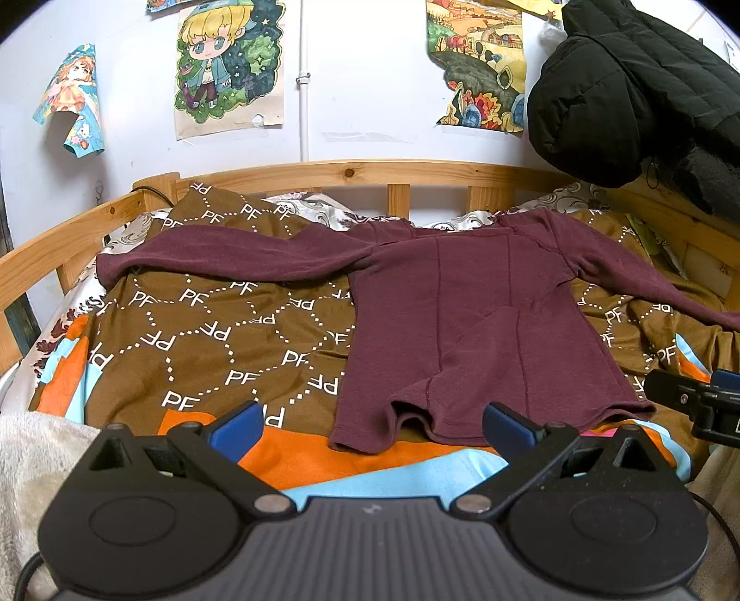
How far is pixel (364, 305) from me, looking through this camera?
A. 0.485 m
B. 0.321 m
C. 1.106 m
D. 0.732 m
A
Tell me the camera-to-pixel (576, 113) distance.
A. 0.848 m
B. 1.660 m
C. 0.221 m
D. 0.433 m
D
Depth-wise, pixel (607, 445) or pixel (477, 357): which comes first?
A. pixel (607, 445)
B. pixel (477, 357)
A
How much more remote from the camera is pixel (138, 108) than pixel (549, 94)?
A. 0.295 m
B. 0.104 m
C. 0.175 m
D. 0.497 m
B
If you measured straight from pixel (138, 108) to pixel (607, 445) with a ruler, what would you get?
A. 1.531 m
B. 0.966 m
B
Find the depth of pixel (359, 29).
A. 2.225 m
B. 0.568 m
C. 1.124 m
B
